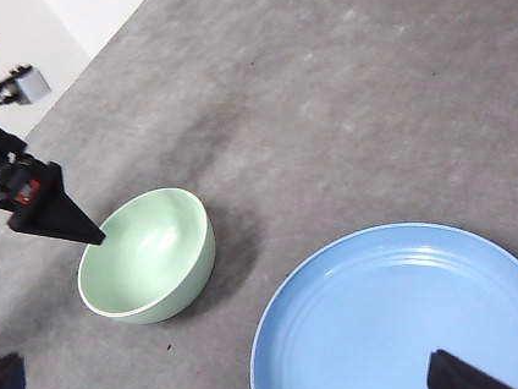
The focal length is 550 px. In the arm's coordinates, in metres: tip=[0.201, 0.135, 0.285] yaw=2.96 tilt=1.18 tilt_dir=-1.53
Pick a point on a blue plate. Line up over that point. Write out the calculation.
Blue plate: at (353, 324)
Going straight down, the gripper lands: below the picture
Gap right in the picture ≈ -0.026 m
Gap up in the picture ≈ 0.166 m
Picture right, in the arm's axes = (cos(yaw), sin(yaw)) = (cos(2.96), sin(2.96)) = (-0.984, 0.181)
Picture up, in the arm's axes = (-sin(yaw), cos(yaw)) = (-0.181, -0.984)
Move = gap right × picture right + gap up × picture up = -0.026 × (-0.984, 0.181) + 0.166 × (-0.181, -0.984) = (-0.004, -0.168) m
Target = tip + move = (0.201, 0.135) + (-0.004, -0.168) = (0.197, -0.033) m
Length of the move = √((-0.004)² + (-0.168)²) = 0.168 m
Lined up already (within 0.02 m)? 0.168 ≥ 0.02, so no
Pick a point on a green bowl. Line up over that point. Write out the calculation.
Green bowl: at (152, 263)
Going straight down, the gripper lands: below the picture
Gap right in the picture ≈ -0.213 m
Gap up in the picture ≈ 0.294 m
Picture right, in the arm's axes = (cos(yaw), sin(yaw)) = (cos(2.96), sin(2.96)) = (-0.984, 0.181)
Picture up, in the arm's axes = (-sin(yaw), cos(yaw)) = (-0.181, -0.984)
Move = gap right × picture right + gap up × picture up = -0.213 × (-0.984, 0.181) + 0.294 × (-0.181, -0.984) = (0.156, -0.328) m
Target = tip + move = (0.201, 0.135) + (0.156, -0.328) = (0.357, -0.193) m
Length of the move = √(0.156² + (-0.328)²) = 0.363 m
Lined up already (within 0.02 m)? 0.363 ≥ 0.02, so no
